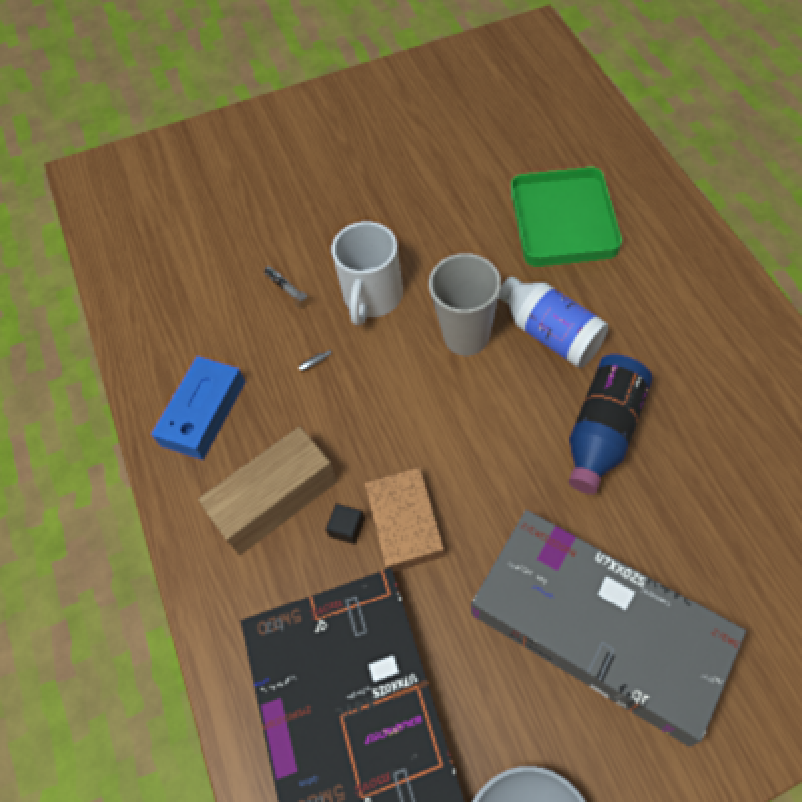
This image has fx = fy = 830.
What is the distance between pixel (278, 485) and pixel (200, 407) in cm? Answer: 14.2
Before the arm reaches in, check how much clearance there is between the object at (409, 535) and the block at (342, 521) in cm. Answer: 0.9
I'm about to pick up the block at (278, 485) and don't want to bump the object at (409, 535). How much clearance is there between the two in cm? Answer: 3.3
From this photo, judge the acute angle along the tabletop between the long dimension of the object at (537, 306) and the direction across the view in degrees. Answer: 42
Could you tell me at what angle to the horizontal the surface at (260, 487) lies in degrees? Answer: 0
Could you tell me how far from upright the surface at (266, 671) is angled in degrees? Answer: 90
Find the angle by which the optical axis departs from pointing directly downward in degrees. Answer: 28
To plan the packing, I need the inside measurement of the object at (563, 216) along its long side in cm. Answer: 13.4
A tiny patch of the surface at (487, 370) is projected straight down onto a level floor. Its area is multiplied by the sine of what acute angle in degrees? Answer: 90
